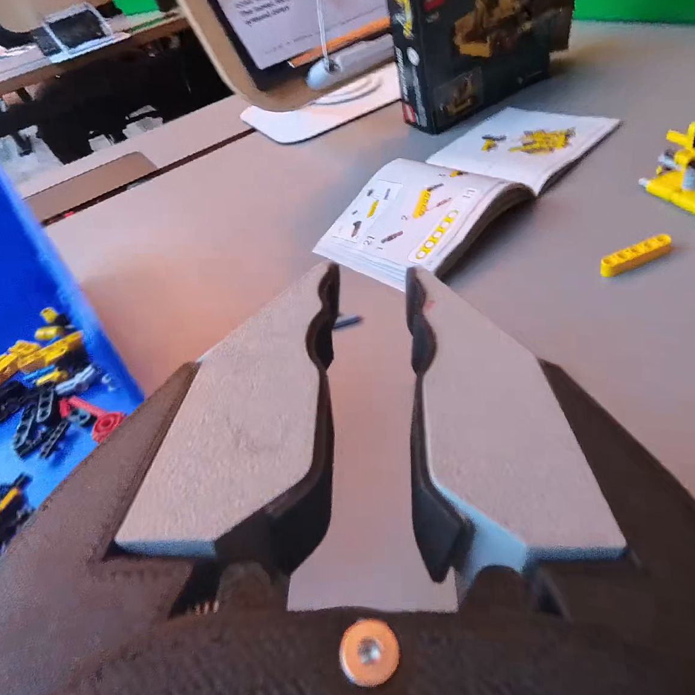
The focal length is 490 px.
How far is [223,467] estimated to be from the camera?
7.7 cm

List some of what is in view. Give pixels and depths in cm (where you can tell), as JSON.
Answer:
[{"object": "loose yellow beam", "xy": [636, 254], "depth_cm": 24.2}, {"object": "black set box", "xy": [479, 29], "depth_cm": 38.0}, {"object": "small dark pin", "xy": [349, 321]}, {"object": "grey table", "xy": [674, 393], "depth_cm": 19.2}, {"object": "open instruction booklet", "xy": [460, 192], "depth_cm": 29.1}]

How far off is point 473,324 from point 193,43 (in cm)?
193.9

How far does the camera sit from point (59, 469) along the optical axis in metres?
0.247

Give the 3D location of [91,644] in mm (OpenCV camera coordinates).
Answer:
(-28, 32, 58)

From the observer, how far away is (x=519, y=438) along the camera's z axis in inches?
3.09

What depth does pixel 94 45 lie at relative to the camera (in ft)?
4.570

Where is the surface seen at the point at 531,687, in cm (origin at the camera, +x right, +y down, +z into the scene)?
(1.8, 3.3, 4.9)

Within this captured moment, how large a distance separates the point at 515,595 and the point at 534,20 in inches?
19.18

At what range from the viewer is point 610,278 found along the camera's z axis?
24.4 cm

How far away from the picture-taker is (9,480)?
0.817ft

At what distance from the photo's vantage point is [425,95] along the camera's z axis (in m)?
0.391

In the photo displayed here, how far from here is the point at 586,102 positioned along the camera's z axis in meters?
0.391
